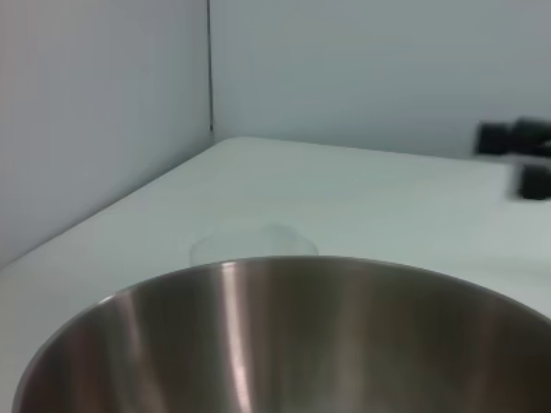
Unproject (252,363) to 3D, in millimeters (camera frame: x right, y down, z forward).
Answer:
(-11, 77, 407)

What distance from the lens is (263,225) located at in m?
0.689

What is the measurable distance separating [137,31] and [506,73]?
361 mm

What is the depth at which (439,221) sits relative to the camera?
0.694 m

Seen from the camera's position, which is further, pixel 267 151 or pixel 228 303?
pixel 267 151

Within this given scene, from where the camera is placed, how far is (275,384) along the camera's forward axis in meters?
0.409

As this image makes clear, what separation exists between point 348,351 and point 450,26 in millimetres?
513

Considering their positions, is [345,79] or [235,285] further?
[345,79]

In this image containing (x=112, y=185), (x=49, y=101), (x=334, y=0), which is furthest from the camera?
(x=334, y=0)

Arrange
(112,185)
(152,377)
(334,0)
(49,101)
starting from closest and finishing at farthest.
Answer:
(152,377), (49,101), (112,185), (334,0)

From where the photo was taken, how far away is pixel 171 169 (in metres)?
0.846

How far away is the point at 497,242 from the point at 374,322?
278 mm

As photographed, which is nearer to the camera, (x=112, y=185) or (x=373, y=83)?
(x=112, y=185)

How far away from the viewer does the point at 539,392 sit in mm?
343

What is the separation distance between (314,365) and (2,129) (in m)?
0.306

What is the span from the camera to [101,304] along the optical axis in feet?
1.195

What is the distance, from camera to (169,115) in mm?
822

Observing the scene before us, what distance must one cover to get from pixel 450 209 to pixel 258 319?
353 millimetres

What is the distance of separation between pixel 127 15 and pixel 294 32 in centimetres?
20.8

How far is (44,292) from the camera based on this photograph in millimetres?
573

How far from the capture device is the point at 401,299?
0.401 meters

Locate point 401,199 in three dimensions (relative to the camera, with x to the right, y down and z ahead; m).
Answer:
(0.110, -0.006, 0.744)

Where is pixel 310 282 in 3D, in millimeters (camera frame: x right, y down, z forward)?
(17, 37, 411)
